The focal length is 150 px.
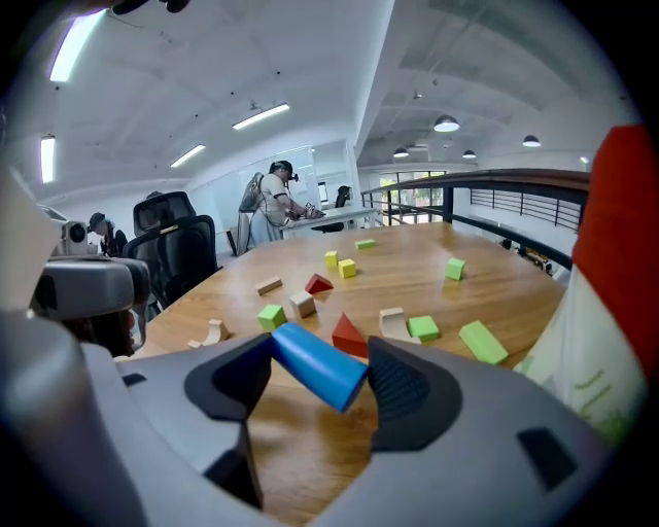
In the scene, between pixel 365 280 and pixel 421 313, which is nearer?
pixel 421 313

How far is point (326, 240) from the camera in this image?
0.662 meters

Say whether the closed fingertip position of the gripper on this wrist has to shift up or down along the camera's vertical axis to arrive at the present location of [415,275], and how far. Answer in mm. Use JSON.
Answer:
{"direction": "up", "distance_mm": 26}

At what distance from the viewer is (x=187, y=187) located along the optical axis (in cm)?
396.3

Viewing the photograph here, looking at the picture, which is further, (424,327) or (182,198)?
(182,198)

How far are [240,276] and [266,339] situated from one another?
441mm

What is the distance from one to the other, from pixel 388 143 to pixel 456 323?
20.231 ft

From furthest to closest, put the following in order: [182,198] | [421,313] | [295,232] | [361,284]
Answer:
[295,232] → [182,198] → [361,284] → [421,313]

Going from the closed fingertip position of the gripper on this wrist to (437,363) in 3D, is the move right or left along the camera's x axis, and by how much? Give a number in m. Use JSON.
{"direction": "right", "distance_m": 0.055}

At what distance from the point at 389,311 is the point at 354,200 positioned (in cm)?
390.4

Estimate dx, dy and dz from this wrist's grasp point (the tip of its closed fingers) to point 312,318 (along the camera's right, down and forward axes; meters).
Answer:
(-0.007, 0.037, 0.133)

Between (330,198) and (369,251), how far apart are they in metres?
4.243

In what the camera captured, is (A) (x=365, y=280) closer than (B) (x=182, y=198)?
Yes

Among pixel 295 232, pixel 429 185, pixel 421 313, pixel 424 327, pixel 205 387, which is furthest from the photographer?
pixel 295 232

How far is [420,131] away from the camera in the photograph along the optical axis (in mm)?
3479

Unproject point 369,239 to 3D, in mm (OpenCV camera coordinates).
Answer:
(178, -86, 564)

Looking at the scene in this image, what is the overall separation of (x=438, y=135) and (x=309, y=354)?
21.605 ft

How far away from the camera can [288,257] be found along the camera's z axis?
0.541m

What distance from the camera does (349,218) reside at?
60.23 inches

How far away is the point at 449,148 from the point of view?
3.670 m

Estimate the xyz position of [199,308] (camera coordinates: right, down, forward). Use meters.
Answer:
(-0.303, 0.115, 0.319)

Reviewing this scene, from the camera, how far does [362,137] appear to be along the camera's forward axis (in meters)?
2.605

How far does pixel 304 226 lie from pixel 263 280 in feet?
3.965

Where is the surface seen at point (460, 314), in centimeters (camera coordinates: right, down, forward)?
(19.8, 7.5, 17.1)

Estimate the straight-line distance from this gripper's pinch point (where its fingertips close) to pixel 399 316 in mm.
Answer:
123

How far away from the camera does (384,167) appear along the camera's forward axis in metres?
4.755

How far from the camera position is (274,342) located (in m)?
0.089
